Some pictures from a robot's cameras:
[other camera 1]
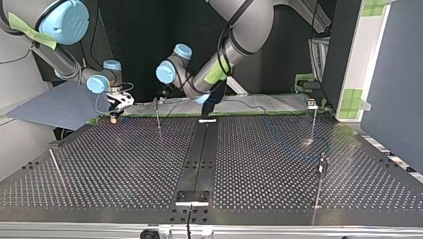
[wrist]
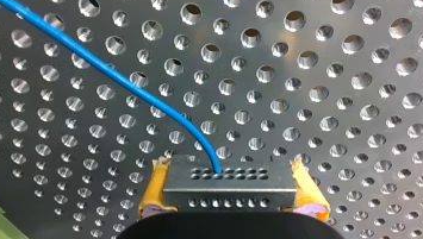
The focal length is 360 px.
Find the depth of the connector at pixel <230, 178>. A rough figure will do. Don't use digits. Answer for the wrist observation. Twelve centimetres.
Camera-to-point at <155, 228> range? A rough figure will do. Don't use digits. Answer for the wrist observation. Eight centimetres.
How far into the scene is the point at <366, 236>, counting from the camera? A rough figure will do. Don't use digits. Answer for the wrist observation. Twenty-four centimetres.
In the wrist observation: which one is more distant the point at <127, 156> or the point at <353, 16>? The point at <127, 156>.
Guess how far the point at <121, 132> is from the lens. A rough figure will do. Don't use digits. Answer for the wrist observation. Twenty centimetres.
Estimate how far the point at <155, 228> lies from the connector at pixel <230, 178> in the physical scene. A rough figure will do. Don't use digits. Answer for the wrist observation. Four centimetres.
